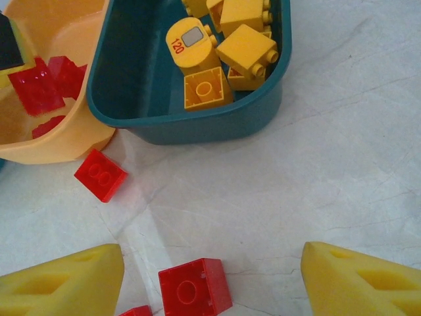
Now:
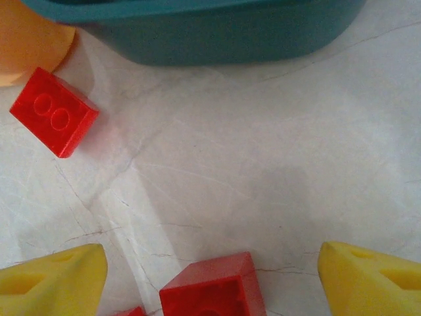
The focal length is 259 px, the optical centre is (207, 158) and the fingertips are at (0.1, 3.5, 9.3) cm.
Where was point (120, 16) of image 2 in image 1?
[144, 123]
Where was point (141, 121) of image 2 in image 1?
[154, 179]
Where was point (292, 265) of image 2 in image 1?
[249, 269]
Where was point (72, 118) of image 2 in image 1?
[111, 177]
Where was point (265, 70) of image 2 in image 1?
[229, 145]
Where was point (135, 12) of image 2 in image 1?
[151, 122]
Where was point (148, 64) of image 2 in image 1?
[160, 144]
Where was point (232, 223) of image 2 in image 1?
[211, 242]
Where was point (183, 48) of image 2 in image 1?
[178, 135]
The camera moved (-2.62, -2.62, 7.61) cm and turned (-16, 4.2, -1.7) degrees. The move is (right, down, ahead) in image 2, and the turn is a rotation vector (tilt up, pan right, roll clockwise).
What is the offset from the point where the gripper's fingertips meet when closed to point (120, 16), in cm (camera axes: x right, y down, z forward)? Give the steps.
Same point in image 1: (144, 123)
Lens distortion: small
With the camera's turn undone = (144, 123) rotated by (16, -4.2, 1.7) degrees = (119, 40)
Parallax in y = 40 - 16 = 24 px
Pixels from centre = 40 - 158 = -118 px
Depth = (focal length * move down - pixels from centre * move ahead) / parallax = (259 * (-2.62) - (-118) * 7.61) / 24 = (-678.58 - (-897.98)) / 24 = 219.4 / 24 = 9.1 cm
Right of the camera = (x - centre x) * depth / focal length = (120 - 207) * 9.1 / 259 = -3.1 cm
Down from the camera = (y - centre y) * depth / focal length = (16 - 158) * 9.1 / 259 = -5.0 cm
From the fingertips = (right, down, depth) - fingertips = (-3.1, -5.0, 9.1) - (0.1, 3.5, 9.3) = (-3.2, -8.5, -0.2) cm
If I closed now, would that point be between the fingertips? no
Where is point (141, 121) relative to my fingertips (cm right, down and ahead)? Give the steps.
Same point in image 1: (154, 179)
Lens distortion: small
With the camera's turn undone = (154, 179) rotated by (16, -4.2, 1.7) degrees = (133, 104)
Parallax in y = 104 - 121 = -17 px
Pixels from centre = 104 - 158 = -54 px
Depth = (focal length * move down - pixels from centre * move ahead) / parallax = (259 * (-2.62) - (-54) * 7.61) / (-17) = (-678.58 - (-410.94)) / (-17) = -267.64 / (-17) = 15.7 cm
Right of the camera = (x - centre x) * depth / focal length = (141 - 207) * 15.7 / 259 = -4.0 cm
Down from the camera = (y - centre y) * depth / focal length = (121 - 158) * 15.7 / 259 = -2.2 cm
From the fingertips = (right, down, depth) - fingertips = (-4.0, -2.2, 15.7) - (0.1, 3.5, 9.3) = (-4.1, -5.7, 6.4) cm
If I closed now, would that point be between the fingertips? no
